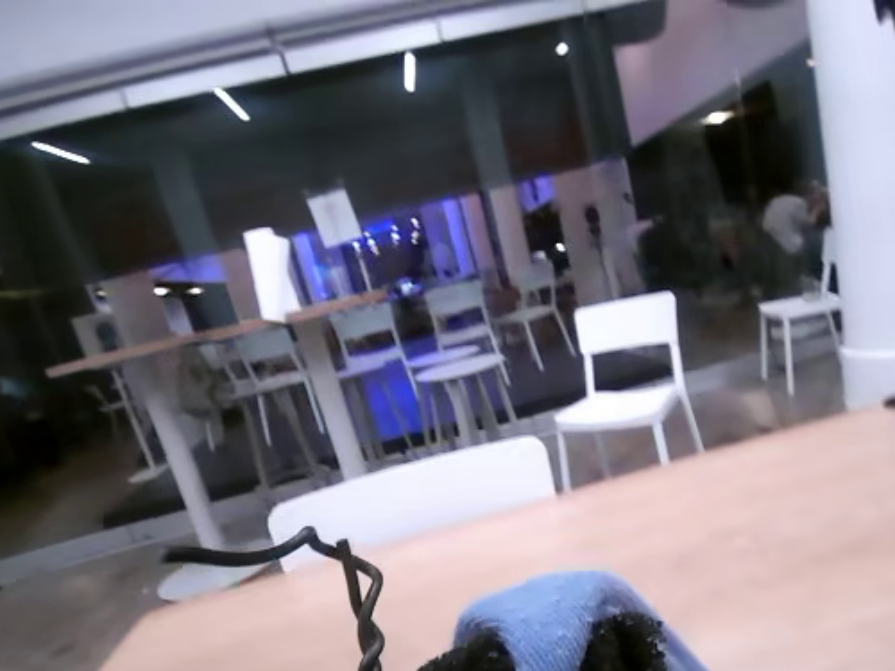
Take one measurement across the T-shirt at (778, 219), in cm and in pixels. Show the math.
True size ≈ 27.4 cm
Edges: (763, 215), (804, 227)
Apparent size = sqrt((804 - 763)^2 + (227 - 215)^2) = 43 px
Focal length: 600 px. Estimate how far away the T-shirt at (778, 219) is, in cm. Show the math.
Depth = focal length * true size / apparent size = 600 * 27.4 / 43 = 382.3 cm
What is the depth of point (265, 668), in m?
0.70
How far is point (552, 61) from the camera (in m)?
3.31
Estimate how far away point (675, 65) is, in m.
3.41
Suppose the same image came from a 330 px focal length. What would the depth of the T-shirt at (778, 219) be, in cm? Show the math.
Depth = focal length * true size / apparent size = 330 * 27.4 / 43 = 210.3 cm
